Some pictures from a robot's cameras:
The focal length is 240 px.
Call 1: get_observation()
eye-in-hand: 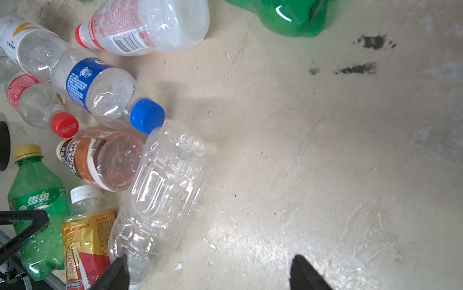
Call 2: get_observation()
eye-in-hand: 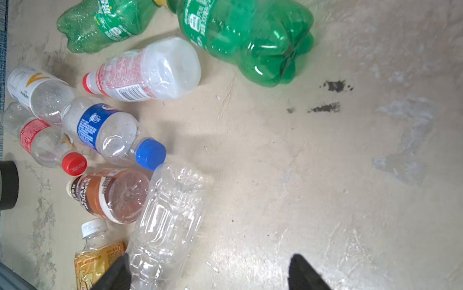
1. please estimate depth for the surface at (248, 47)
around 17.8 centimeters
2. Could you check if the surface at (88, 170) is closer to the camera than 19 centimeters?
no
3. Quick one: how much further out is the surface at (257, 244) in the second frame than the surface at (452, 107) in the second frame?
around 6.0 centimeters
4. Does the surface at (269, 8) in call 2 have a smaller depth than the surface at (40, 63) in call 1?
yes
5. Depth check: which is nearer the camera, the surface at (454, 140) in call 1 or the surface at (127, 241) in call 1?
the surface at (454, 140) in call 1
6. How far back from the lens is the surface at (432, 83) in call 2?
around 17.4 centimeters
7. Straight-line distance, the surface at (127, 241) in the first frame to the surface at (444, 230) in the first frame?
around 22.0 centimeters
